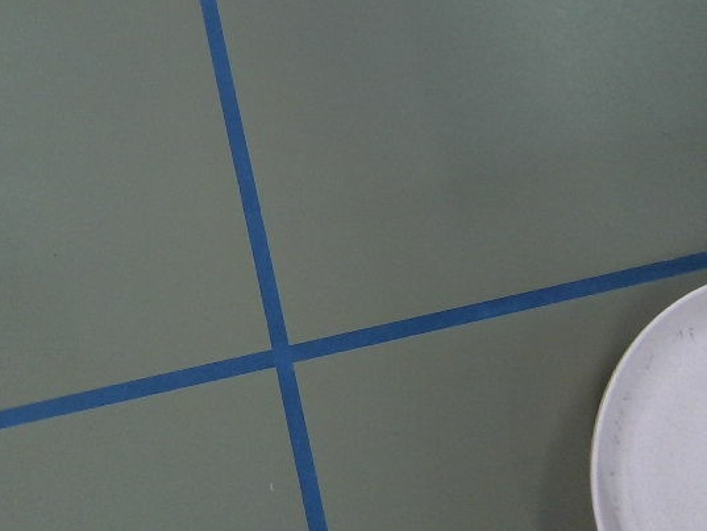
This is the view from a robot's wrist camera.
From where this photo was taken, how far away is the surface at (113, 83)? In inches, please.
14.5 inches.

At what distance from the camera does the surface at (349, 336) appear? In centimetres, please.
It's about 35.5 centimetres away.

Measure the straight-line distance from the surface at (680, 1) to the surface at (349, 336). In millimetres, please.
301 millimetres or so.

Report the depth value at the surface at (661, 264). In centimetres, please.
The surface at (661, 264) sits about 37.2 centimetres away.

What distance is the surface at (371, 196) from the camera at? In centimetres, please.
36.7 centimetres, roughly.

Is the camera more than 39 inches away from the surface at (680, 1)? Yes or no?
No

